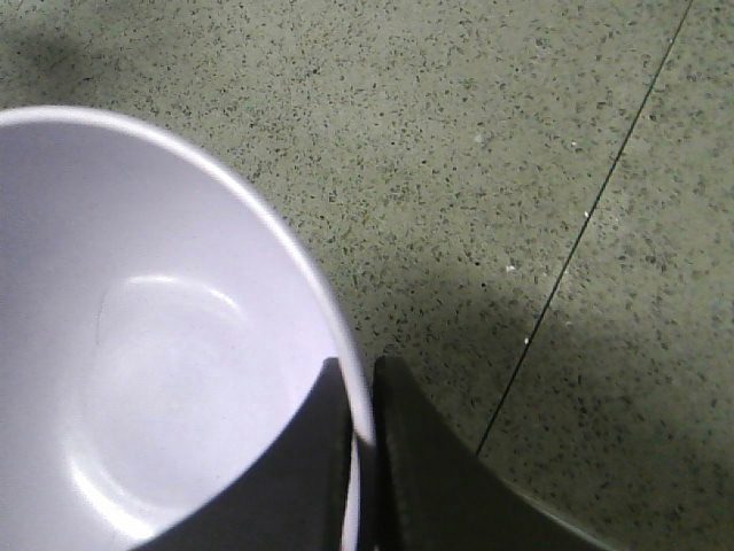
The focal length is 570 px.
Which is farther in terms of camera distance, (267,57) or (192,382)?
(267,57)

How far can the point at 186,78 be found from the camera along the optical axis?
346mm

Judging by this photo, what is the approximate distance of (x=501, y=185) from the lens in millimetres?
269

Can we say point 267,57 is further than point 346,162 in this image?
Yes

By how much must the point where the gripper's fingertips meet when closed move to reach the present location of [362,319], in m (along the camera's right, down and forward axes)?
(-0.002, 0.000, 0.149)

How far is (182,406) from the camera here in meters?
0.15

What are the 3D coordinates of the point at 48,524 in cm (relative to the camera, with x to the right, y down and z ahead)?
(-8.3, 7.0, 15.0)

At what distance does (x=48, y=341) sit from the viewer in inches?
6.15

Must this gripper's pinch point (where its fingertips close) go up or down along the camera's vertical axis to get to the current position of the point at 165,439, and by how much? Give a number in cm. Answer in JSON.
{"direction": "down", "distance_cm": 2.0}

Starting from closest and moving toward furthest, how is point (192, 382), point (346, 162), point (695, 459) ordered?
point (192, 382) → point (695, 459) → point (346, 162)

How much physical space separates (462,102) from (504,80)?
0.074ft

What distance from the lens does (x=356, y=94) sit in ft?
1.01

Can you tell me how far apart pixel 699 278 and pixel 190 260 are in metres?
0.20

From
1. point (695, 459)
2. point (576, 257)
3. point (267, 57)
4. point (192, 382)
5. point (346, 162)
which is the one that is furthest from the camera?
point (267, 57)

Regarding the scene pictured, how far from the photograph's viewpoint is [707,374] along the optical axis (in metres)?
0.22

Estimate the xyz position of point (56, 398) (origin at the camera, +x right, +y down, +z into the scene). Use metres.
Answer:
(-0.086, 0.039, 0.159)

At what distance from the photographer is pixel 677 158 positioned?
0.25 metres

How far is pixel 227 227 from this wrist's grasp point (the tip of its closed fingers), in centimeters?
5.1

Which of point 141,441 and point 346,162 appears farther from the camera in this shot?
point 346,162

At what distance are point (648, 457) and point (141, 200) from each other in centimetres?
20.3

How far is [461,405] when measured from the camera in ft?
0.81

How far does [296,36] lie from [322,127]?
6.5 centimetres

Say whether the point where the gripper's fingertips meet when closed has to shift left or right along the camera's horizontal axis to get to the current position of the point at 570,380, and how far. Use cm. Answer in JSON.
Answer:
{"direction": "right", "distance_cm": 8.4}

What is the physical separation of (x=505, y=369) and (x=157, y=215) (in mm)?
163

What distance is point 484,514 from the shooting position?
0.215 feet

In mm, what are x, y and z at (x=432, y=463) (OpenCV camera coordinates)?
(9, 28, 78)

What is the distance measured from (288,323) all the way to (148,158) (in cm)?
4.9
